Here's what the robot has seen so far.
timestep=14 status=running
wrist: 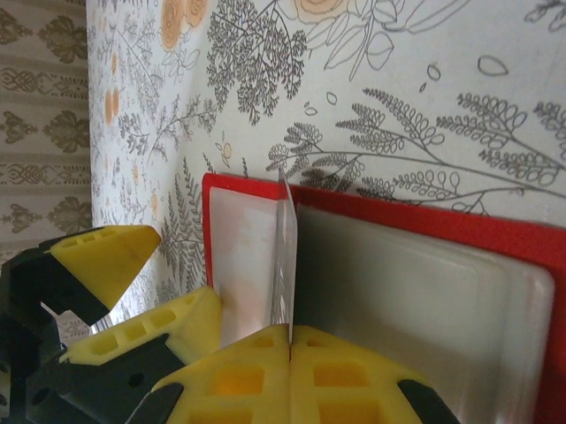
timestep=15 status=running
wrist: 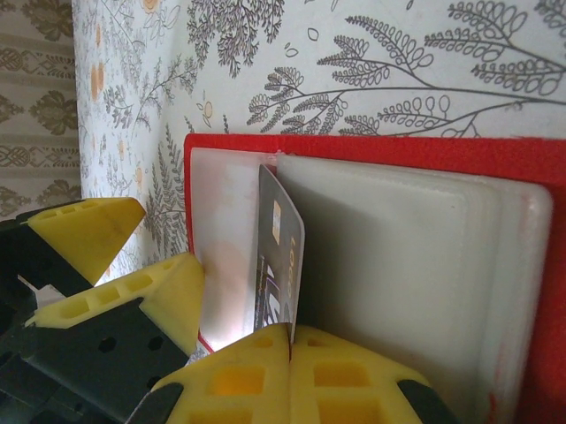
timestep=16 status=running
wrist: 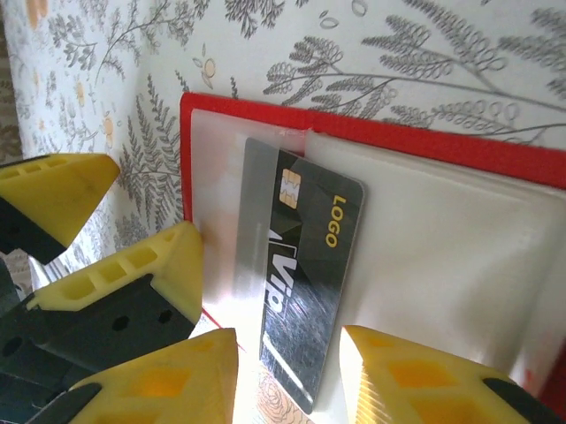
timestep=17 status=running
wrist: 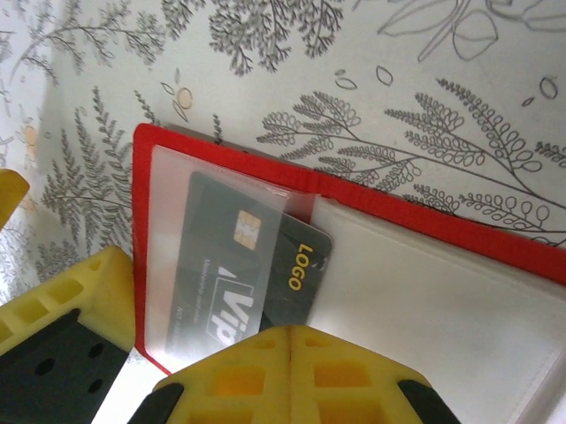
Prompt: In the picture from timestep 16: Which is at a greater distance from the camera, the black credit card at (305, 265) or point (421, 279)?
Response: The black credit card at (305, 265)

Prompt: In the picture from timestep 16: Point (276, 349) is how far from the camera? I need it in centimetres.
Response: Around 13.8 cm

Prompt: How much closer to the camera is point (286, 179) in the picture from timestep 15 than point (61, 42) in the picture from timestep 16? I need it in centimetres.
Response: 16.5 cm

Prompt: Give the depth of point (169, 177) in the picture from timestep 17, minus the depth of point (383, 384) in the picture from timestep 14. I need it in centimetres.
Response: 6.1 cm

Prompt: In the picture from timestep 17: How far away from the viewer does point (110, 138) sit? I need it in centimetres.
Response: Around 15.3 cm

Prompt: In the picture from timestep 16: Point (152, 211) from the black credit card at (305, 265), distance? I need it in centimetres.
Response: Around 12.6 cm

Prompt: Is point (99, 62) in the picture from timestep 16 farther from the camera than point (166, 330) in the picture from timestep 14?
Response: Yes

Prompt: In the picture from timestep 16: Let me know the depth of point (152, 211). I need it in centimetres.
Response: Around 20.5 cm

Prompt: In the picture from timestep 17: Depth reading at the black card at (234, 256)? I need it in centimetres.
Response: Around 11.3 cm

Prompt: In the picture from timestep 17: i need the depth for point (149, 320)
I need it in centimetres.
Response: Around 15.2 cm

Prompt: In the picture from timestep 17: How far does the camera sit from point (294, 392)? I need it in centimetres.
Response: Around 6.0 cm

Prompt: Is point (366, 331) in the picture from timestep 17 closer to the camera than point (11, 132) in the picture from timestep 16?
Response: Yes

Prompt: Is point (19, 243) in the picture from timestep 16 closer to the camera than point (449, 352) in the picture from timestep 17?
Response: No

